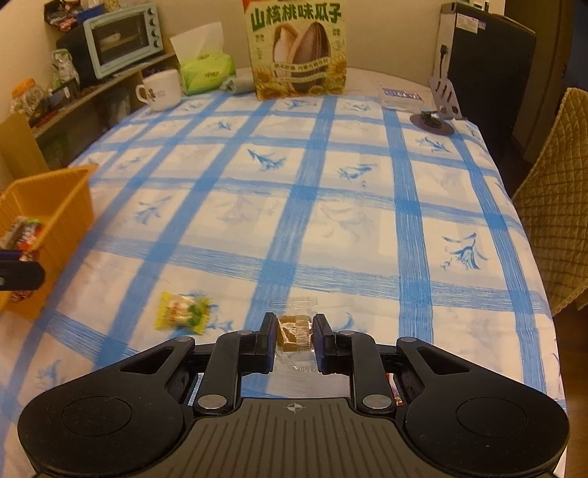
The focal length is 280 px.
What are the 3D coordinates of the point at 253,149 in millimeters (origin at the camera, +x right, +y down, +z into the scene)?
(-56, -125, 376)

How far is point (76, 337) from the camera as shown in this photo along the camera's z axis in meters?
0.19

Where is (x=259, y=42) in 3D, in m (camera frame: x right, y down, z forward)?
(-0.063, -0.363, 0.422)

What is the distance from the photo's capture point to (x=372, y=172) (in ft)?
1.08

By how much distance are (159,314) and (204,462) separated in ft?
0.65

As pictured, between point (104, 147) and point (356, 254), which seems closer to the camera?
point (356, 254)

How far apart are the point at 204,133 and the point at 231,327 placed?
1.144ft

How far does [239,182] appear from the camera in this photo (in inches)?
12.77

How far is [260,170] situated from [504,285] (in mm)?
302

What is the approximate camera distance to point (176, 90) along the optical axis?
20.78 inches

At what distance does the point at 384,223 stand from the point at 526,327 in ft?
0.59

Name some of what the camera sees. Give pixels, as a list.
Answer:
- clear-wrapped brown snack [293, 332]

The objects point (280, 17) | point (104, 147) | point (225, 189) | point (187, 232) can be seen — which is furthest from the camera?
point (104, 147)

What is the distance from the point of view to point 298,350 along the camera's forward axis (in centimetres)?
12.0

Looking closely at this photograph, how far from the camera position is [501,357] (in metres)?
0.17

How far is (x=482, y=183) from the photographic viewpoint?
0.32 m

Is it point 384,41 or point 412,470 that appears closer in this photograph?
point 412,470

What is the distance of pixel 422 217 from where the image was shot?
0.903 ft
